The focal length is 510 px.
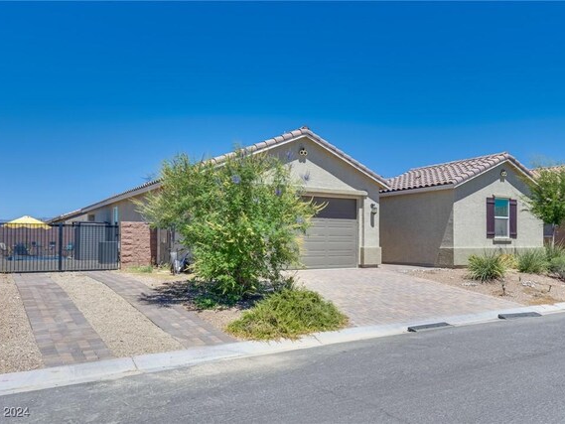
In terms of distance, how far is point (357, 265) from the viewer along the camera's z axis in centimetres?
1852

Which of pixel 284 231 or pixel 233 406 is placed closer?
pixel 233 406

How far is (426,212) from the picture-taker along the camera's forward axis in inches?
803

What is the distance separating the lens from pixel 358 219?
1855 centimetres

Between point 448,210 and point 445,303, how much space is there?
24.4 feet

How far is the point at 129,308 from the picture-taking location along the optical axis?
1034 cm

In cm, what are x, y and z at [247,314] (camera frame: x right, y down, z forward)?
(-64, 188, 935)

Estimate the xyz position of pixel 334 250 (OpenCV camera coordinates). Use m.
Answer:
(1.84, 1.38, 18.02)

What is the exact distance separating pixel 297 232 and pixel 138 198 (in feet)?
36.1

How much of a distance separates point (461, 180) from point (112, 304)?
44.2 ft

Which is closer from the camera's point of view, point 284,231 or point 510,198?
point 284,231

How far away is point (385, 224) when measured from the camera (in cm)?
2240

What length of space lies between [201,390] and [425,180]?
16.9m

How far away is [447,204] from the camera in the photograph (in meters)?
19.3

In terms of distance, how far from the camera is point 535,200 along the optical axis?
19.0m

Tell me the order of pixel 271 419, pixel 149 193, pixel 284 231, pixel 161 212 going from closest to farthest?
1. pixel 271 419
2. pixel 284 231
3. pixel 161 212
4. pixel 149 193

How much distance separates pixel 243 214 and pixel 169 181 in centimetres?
214

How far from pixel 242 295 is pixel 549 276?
37.2 feet

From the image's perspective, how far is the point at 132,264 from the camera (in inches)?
670

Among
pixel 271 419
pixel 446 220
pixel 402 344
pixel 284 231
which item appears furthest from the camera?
pixel 446 220

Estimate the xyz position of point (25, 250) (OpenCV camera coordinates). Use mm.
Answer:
(-9446, 1422, 18801)

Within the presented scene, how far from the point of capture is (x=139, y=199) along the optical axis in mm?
20081

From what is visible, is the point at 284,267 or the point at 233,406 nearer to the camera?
the point at 233,406
